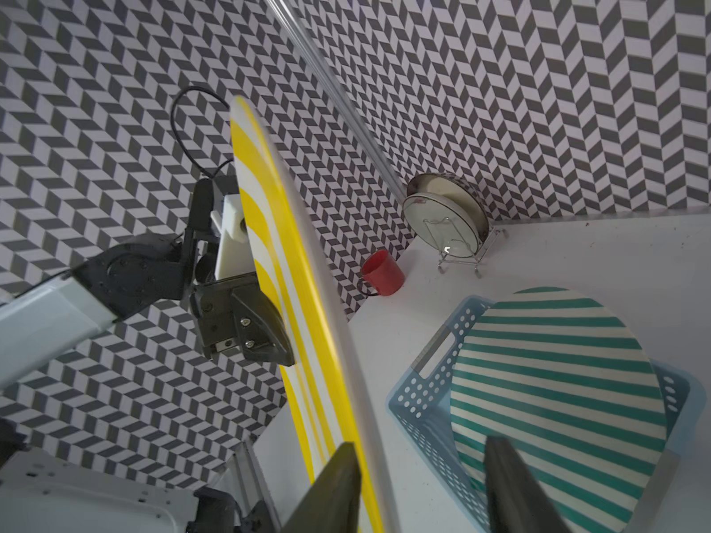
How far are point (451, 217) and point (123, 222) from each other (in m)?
0.610

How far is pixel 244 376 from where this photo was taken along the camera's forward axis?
742 mm

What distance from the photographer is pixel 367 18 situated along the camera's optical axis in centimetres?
55.7

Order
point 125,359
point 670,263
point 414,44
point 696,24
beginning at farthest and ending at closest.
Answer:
point 125,359 → point 414,44 → point 670,263 → point 696,24

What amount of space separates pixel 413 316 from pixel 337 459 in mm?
553

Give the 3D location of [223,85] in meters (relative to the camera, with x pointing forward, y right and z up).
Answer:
(0.676, -0.269, 0.353)

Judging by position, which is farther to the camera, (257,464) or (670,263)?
(257,464)

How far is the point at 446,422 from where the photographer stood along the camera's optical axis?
405mm

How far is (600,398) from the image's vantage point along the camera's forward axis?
240mm

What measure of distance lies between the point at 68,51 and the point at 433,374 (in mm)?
771

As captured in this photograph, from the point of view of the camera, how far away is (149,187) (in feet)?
2.084

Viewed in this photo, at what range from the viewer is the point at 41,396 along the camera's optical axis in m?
0.586

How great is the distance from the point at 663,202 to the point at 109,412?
103.2 centimetres

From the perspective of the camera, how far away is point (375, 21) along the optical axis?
1.803 feet

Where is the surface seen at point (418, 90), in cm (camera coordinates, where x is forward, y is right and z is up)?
(58.8, 13.0, 32.6)

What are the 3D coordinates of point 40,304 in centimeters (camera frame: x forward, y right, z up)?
(31.6, -28.5, -3.3)

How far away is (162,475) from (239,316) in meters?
0.645

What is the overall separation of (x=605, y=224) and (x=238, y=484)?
841 mm

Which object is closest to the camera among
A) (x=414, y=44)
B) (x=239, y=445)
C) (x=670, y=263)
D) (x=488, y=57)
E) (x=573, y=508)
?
(x=573, y=508)

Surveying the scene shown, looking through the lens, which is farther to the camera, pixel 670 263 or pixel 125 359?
pixel 125 359

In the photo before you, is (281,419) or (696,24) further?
(281,419)

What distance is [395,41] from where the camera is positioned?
0.549 meters

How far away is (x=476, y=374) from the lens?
357mm
